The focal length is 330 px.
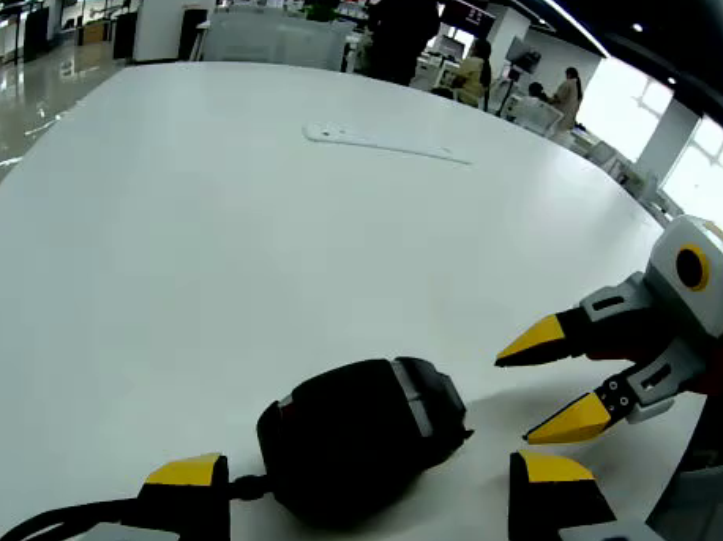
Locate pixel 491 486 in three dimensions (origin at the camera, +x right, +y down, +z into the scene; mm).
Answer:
(79, 133, 164)

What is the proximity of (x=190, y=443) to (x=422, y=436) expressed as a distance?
0.125 metres

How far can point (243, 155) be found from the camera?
36.5 centimetres

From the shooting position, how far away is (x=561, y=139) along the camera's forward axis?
10.760 ft

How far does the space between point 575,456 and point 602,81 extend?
264.73 inches

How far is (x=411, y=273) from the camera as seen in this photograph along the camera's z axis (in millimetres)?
289

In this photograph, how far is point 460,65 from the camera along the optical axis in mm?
2950

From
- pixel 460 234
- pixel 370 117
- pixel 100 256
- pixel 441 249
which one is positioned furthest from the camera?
pixel 370 117

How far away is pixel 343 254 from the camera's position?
283mm

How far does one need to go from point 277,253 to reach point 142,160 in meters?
0.226

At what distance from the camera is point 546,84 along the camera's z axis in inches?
191.43

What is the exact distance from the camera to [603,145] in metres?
3.517

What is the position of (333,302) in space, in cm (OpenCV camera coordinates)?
(-2.0, 2.3, 24.2)

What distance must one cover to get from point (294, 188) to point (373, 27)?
9.741ft

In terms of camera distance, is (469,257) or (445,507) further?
(469,257)

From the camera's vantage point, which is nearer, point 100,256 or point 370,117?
point 100,256

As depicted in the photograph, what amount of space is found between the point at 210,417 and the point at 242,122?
0.423 m

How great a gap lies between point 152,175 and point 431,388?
1.118ft

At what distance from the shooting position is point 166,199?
0.274 metres

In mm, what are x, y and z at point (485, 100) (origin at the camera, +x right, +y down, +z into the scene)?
(1216, -1759, 2917)

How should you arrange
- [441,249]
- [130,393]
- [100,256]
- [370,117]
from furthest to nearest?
[370,117] → [441,249] → [100,256] → [130,393]

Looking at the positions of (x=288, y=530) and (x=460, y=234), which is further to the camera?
(x=460, y=234)

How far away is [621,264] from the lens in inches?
19.83
